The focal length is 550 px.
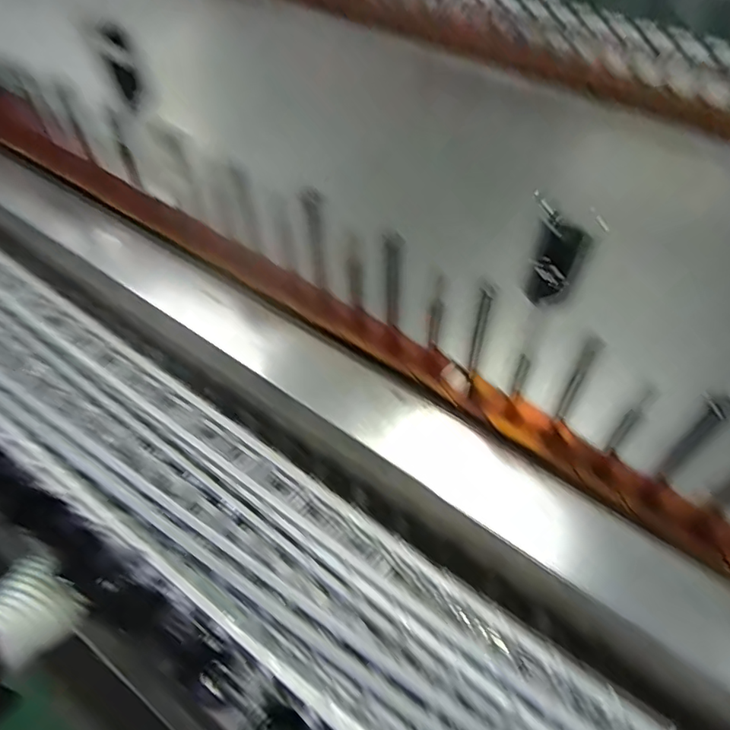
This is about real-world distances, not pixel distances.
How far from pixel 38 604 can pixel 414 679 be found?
0.36m

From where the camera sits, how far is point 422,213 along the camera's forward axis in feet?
4.33

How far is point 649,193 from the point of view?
1143 millimetres

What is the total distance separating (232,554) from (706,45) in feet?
3.31

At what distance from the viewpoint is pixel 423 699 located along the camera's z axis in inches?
19.82

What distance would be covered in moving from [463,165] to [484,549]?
0.91 m

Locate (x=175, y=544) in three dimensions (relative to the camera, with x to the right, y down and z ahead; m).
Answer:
(-0.232, 0.223, 0.644)

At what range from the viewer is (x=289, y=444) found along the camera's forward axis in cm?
74.1

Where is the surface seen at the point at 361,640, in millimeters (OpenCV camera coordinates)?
(-3, 301, 547)

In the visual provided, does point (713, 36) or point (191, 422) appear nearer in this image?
point (191, 422)

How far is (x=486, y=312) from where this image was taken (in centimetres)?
53.5

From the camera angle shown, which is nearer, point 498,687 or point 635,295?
point 498,687

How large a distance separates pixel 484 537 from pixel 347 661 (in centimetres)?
20.5

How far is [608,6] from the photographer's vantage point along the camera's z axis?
1.01 m

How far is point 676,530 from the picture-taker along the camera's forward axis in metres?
0.49

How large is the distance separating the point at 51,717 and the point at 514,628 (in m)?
1.11

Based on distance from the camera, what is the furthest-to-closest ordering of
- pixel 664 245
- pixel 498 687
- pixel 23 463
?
pixel 664 245 > pixel 23 463 > pixel 498 687

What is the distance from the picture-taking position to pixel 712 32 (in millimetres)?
928

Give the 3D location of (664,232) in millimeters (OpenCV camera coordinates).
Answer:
(594, -243, 1160)

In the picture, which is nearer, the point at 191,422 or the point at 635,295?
the point at 191,422

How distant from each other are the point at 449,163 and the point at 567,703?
1080 mm

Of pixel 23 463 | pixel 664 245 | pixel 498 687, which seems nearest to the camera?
pixel 498 687

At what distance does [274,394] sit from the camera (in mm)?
786
